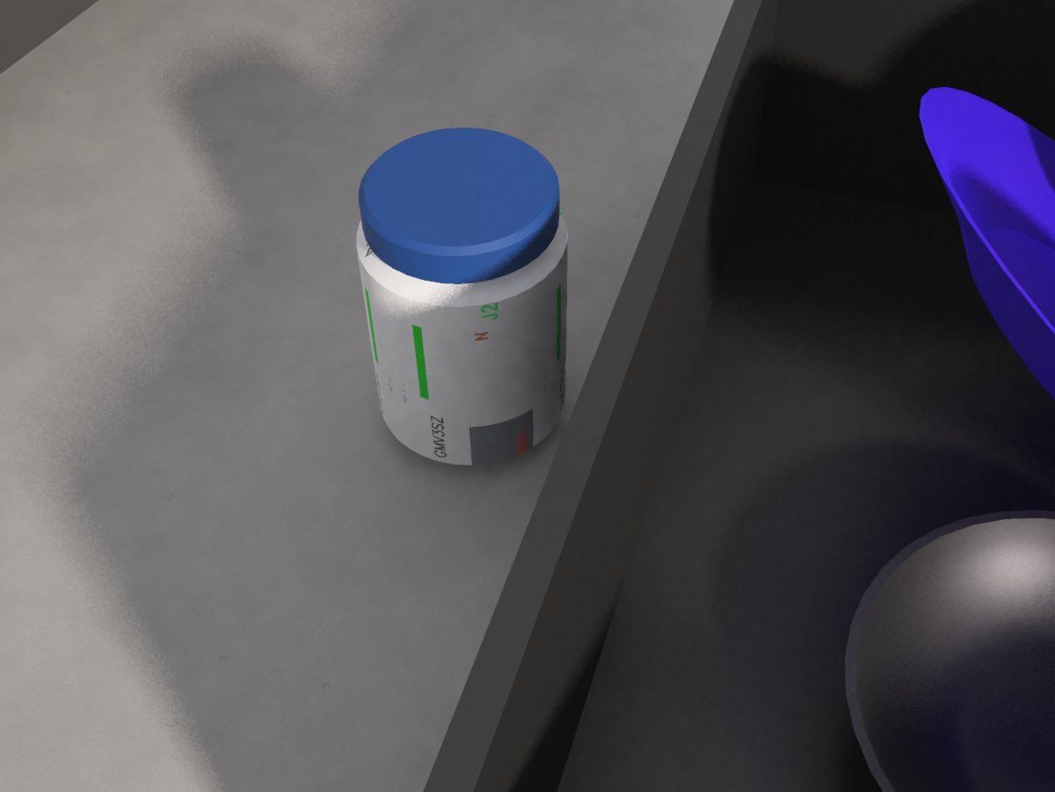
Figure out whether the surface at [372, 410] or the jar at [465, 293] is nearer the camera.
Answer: The jar at [465, 293].
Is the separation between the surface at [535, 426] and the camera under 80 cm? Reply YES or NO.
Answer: YES.
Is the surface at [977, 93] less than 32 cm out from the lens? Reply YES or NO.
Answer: NO.
